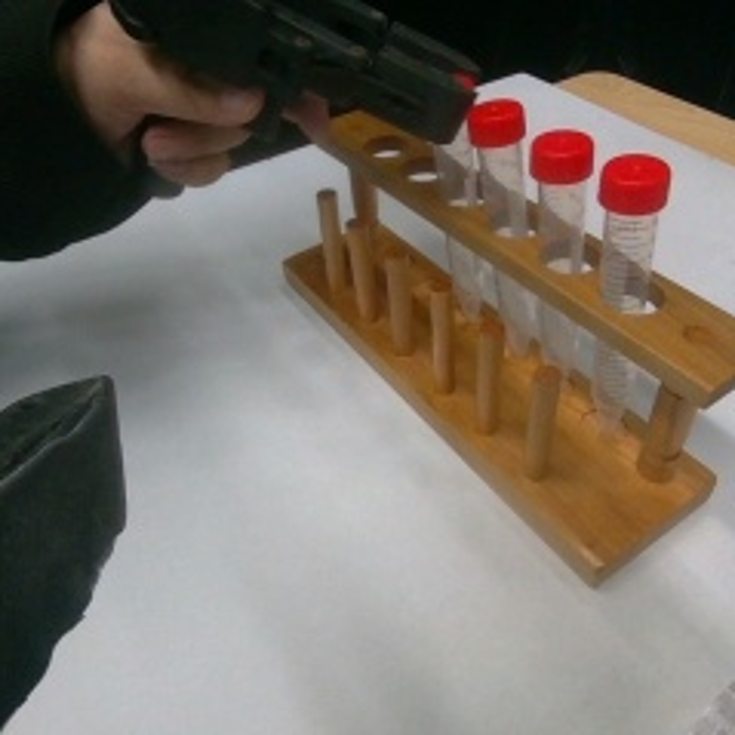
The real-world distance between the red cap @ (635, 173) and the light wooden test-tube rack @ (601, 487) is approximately 12.1 cm.
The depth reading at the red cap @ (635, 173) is 20.4 cm.
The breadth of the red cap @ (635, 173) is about 1.9 cm.
